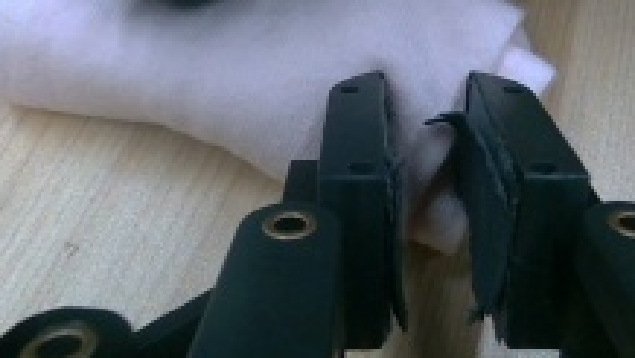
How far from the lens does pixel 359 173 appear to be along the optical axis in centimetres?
7.1

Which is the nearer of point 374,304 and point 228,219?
point 374,304

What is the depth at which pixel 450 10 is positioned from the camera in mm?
97

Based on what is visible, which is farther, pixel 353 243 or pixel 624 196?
pixel 624 196

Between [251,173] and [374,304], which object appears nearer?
[374,304]

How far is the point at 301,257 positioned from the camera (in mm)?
59

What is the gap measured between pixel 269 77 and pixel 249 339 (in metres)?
0.054

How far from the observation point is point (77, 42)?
0.102 meters

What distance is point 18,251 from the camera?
4.58 inches

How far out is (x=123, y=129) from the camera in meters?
0.126

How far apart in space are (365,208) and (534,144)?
2.1 centimetres

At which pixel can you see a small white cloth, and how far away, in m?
(246, 39), 0.098 m

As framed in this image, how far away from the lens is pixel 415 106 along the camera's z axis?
0.312ft

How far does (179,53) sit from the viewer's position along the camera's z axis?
0.100 metres

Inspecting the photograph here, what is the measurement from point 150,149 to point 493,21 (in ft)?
0.222

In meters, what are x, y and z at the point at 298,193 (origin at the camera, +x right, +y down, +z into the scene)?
(-0.002, 0.002, 0.079)

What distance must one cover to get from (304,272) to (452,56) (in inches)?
2.04

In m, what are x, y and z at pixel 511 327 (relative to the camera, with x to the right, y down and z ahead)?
(0.023, 0.017, 0.073)
